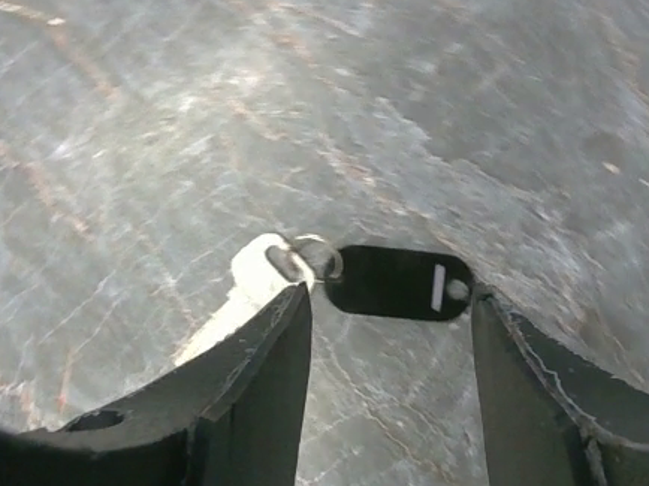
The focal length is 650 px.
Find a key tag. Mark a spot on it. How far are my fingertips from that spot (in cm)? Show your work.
Where the fingertips would meet: at (390, 297), depth ≈ 15.0 cm
Key tag: at (403, 283), depth ≈ 20.7 cm
Ahead = object depth - fingertip depth = 20.7 - 15.0 = 5.7 cm
Right of the fingertips ≈ 0.3 cm
Down from the fingertips ≈ 0.2 cm
Distance = √(ahead² + right² + down²) = √(5.7² + 0.3² + 0.2²) = 5.7 cm
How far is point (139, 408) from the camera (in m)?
0.080
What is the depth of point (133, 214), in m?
0.208
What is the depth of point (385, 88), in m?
0.206
